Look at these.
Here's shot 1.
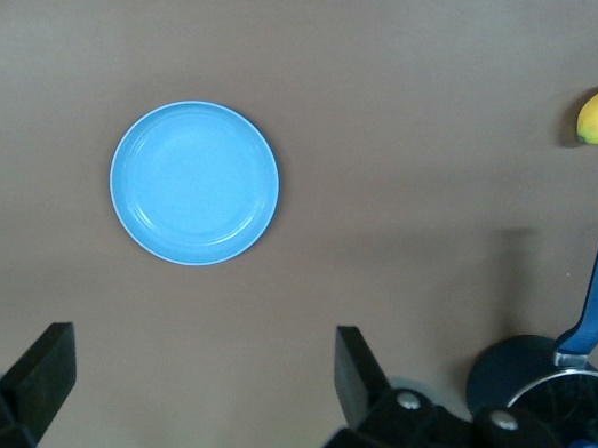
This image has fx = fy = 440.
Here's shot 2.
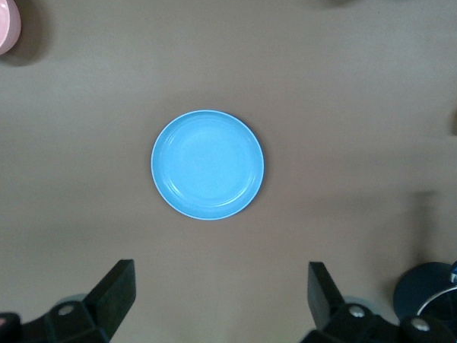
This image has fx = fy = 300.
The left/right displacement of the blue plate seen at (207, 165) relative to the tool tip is 2.0 inches to the left.
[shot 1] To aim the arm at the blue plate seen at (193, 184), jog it 1.6 inches to the left and 0.2 inches up.
